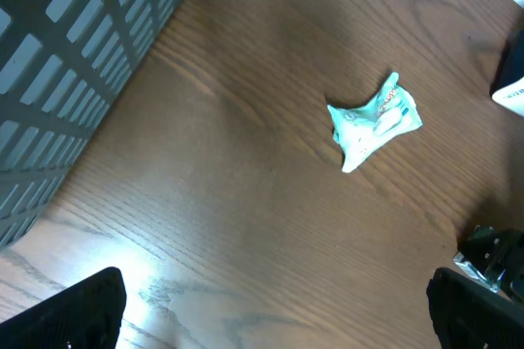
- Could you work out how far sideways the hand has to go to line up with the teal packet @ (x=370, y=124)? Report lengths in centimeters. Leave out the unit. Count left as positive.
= -11.1
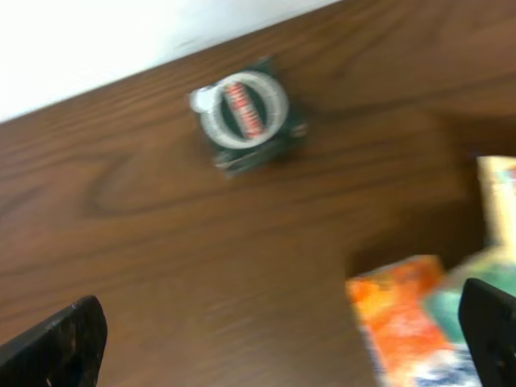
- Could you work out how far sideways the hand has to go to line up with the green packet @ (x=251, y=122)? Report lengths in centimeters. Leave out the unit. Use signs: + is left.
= 1.6
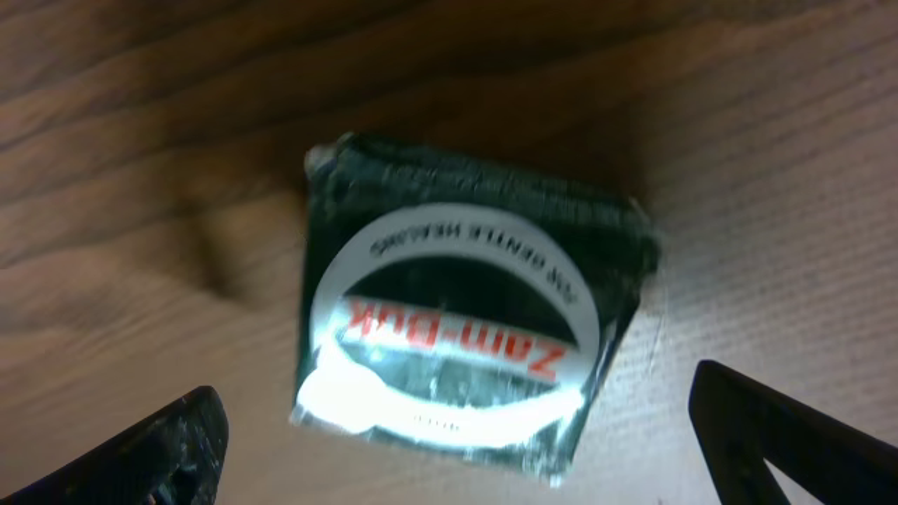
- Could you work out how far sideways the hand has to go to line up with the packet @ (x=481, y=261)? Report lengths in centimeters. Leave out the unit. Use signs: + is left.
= -0.7
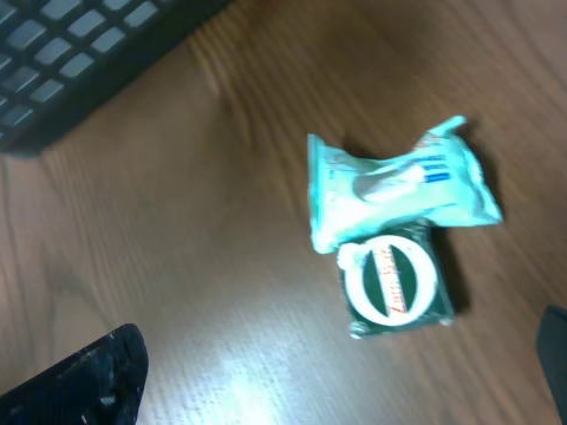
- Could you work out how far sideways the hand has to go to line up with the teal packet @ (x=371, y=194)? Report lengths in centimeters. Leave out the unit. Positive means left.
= -2.4
